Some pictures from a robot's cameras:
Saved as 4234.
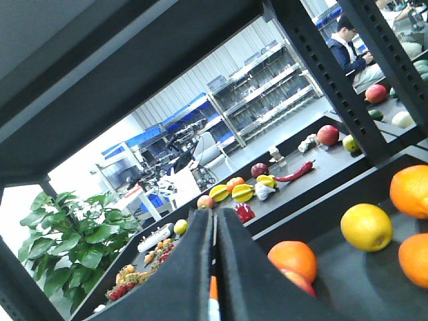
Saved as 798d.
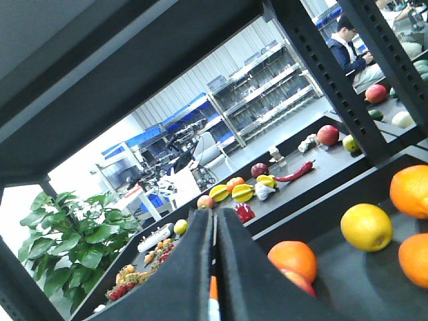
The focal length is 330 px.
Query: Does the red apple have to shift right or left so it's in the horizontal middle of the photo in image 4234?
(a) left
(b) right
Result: a
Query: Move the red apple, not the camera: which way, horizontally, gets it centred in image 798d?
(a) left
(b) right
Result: a
